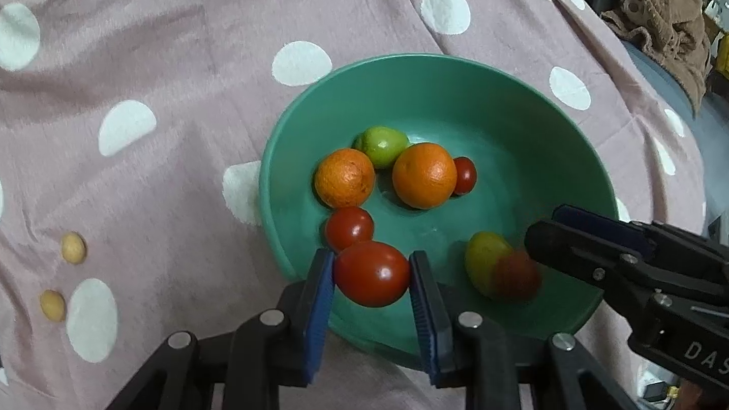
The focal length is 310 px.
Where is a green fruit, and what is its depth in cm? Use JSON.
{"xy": [382, 145], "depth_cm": 22.5}
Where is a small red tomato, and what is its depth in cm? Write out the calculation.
Pixel: (464, 175)
Opposite edges: (464, 194), (466, 156)
Apparent size = √((466 − 464)² + (194 − 156)²) = 38 px
Real size ≈ 2.8 cm
Depth = focal length × real size / apparent size = 310 × 2.8 / 38 = 22.8 cm
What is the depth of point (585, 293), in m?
0.123
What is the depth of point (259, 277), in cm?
16.5
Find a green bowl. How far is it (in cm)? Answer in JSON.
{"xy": [476, 88], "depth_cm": 22.7}
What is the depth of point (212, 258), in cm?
18.3
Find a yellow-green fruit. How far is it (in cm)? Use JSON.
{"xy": [482, 256], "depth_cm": 17.8}
